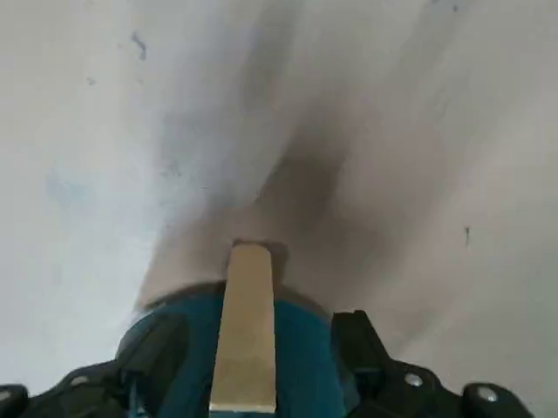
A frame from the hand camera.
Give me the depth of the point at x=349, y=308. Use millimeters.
322 mm or so.
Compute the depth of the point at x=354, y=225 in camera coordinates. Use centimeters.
Roughly 26.1 cm.
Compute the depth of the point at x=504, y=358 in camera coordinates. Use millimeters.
Roughly 385 mm from the viewpoint.
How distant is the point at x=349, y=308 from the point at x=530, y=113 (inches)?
Around 8.3 in.
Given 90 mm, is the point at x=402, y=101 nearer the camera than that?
no
